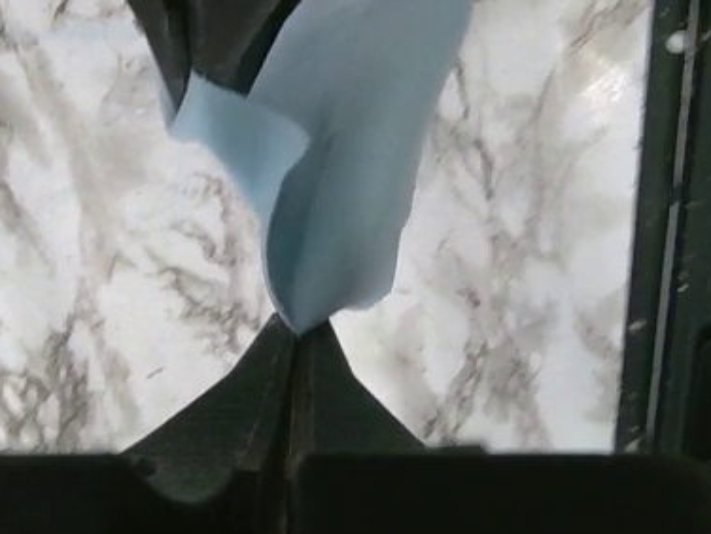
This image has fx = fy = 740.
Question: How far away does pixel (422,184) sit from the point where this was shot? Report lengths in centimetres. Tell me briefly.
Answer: Estimated at 34.1 centimetres.

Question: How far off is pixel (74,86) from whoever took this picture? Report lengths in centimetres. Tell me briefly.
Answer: Maybe 32.1 centimetres.

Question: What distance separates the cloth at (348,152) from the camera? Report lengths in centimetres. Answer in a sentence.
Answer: The camera is 15.5 centimetres from the cloth at (348,152).

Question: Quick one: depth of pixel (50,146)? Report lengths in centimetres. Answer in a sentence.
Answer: That's 33.7 centimetres.

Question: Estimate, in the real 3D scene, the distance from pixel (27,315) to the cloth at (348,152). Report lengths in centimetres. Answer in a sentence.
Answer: They're about 29.3 centimetres apart.

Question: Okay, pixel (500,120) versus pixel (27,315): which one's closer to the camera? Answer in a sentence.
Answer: Pixel (500,120) is nearer.

